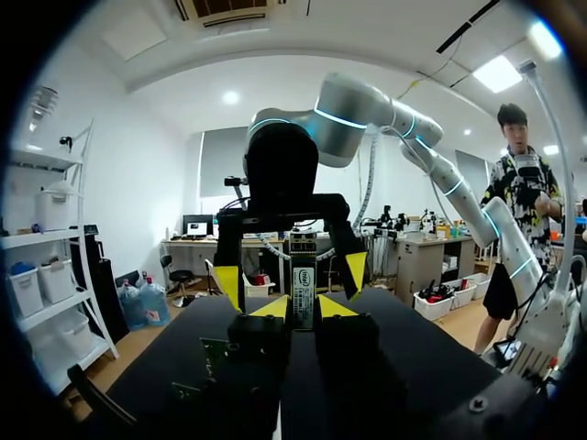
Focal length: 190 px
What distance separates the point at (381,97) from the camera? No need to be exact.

26 cm

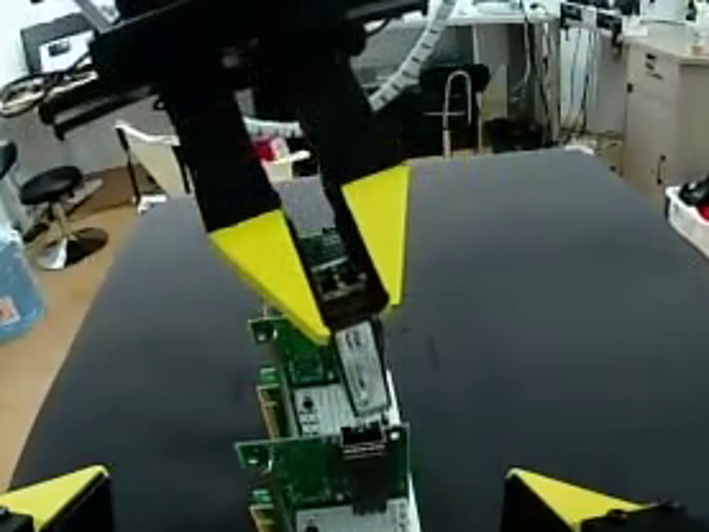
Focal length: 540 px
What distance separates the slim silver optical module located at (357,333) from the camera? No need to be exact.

16 cm

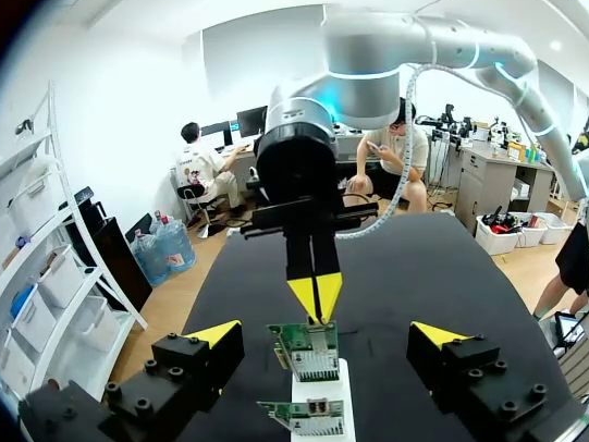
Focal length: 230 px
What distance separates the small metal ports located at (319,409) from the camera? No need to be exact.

13 cm

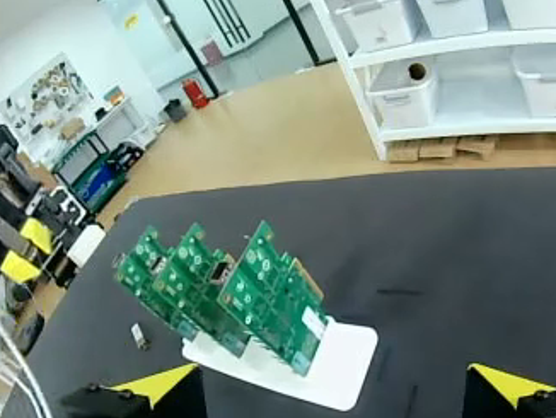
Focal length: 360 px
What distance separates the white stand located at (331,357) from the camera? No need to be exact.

30 cm

